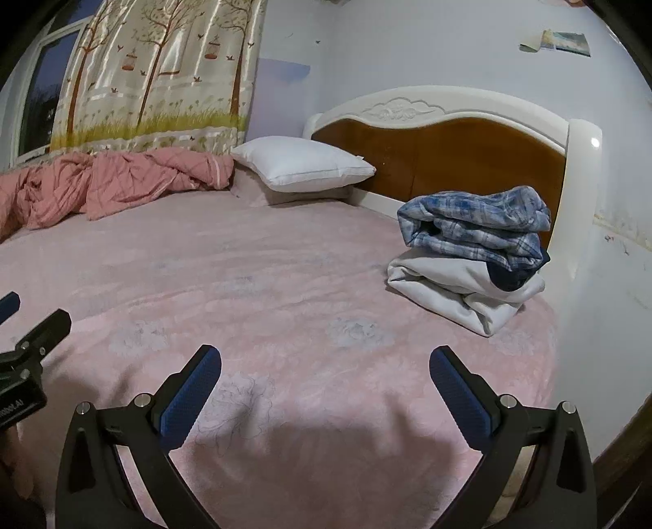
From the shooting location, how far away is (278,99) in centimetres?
116.0

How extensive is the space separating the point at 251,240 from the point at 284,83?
3.931 ft

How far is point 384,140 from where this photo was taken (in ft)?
2.749

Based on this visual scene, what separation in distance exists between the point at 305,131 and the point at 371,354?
140.5 cm

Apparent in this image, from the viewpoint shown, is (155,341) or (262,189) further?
(262,189)

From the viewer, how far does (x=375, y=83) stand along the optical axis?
88.0 cm

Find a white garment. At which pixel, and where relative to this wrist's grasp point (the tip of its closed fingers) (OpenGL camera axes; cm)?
(452,291), offset (16.9, 1.4, -17.6)

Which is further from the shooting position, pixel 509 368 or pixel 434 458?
pixel 509 368

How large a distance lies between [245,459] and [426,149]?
0.862m

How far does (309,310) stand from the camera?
306 millimetres

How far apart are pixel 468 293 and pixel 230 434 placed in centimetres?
30.2

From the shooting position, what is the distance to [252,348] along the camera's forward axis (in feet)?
0.759

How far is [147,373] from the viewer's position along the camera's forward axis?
174 mm

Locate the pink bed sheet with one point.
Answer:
(244,285)

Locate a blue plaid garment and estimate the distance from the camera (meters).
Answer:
(476,224), 0.246 meters

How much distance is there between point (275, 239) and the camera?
0.535 meters

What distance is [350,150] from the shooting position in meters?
1.008

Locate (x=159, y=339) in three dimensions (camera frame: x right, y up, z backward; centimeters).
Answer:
(-17.8, -6.9, -21.9)

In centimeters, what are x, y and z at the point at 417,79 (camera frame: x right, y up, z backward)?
(35.5, 76.0, -70.2)

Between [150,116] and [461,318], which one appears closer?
[461,318]

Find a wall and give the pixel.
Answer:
(611, 265)
